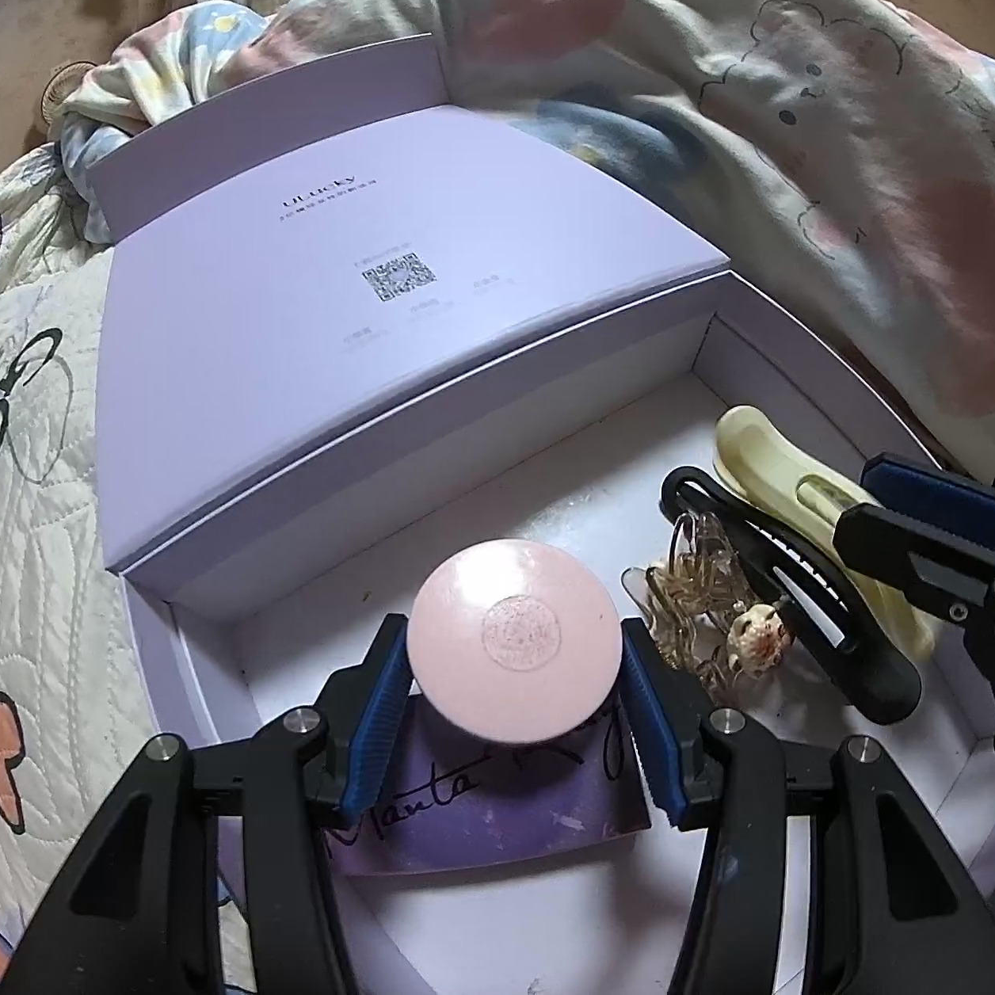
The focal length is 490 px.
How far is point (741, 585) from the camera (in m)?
0.121
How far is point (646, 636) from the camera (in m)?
0.108
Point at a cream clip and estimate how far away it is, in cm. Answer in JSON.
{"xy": [774, 457], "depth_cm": 12.2}
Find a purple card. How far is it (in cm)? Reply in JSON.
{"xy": [512, 813], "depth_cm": 10.6}
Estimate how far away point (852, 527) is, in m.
0.098
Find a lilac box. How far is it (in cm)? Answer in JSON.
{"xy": [156, 647], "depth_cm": 9.6}
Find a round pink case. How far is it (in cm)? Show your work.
Position in the image: (516, 639)
Opposite edges: (439, 566), (588, 715)
Size in the image = √((588 − 439)² + (715 − 566)²) = 211 px
Actual size ≈ 4.7 cm
Distance from the camera = focal length × actual size ÷ size in the image = 490 × 4.7 ÷ 211 = 10.9 cm
